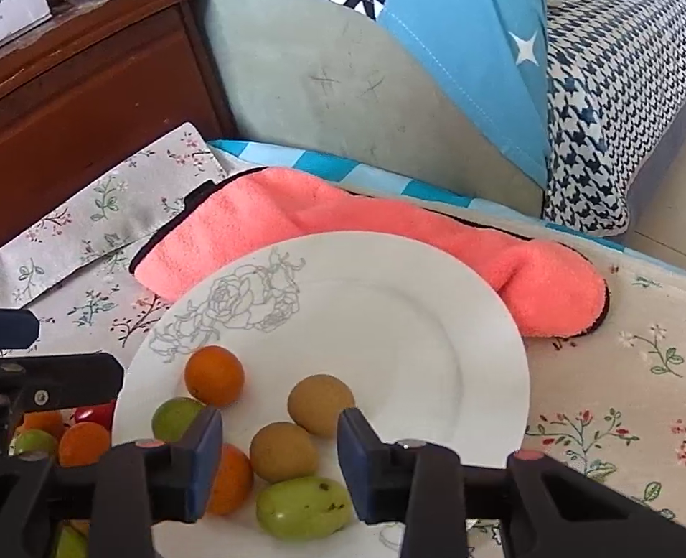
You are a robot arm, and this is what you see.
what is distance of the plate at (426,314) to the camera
27 centimeters
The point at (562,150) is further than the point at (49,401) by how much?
24 centimeters
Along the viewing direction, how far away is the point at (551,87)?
35 centimeters
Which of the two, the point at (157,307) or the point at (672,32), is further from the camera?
The point at (672,32)
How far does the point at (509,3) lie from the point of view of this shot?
28 centimeters
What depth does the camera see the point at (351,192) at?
39 centimeters
